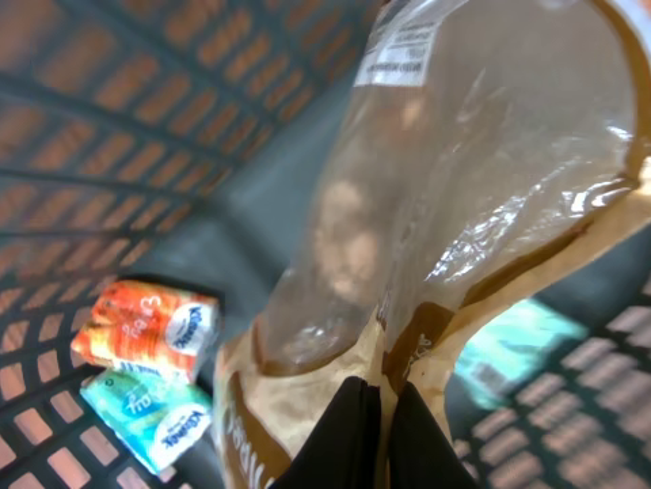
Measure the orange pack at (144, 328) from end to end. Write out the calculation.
Physical size ≈ 7.4 cm
Endpoints: (93, 317), (208, 343)
Apparent size = √((208 − 93)² + (343 − 317)²) = 118 px
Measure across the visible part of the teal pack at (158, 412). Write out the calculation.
Physical size ≈ 6.5 cm
Endpoints: (122, 372), (189, 446)
Apparent size = √((189 − 122)² + (446 − 372)²) = 100 px
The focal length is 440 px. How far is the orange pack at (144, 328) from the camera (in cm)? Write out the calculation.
Depth = focal length × physical size ÷ apparent size = 440 × 7.4 ÷ 118 = 27.6 cm
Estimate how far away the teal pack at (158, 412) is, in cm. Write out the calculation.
Depth = focal length × physical size ÷ apparent size = 440 × 6.5 ÷ 100 = 28.6 cm
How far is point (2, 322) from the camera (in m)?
0.238
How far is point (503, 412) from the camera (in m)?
0.277
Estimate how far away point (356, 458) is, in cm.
6.5
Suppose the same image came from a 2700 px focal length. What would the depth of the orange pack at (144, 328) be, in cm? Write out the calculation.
Depth = focal length × physical size ÷ apparent size = 2700 × 7.4 ÷ 118 = 169.3 cm
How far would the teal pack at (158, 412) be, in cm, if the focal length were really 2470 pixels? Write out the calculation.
Depth = focal length × physical size ÷ apparent size = 2470 × 6.5 ÷ 100 = 160.6 cm
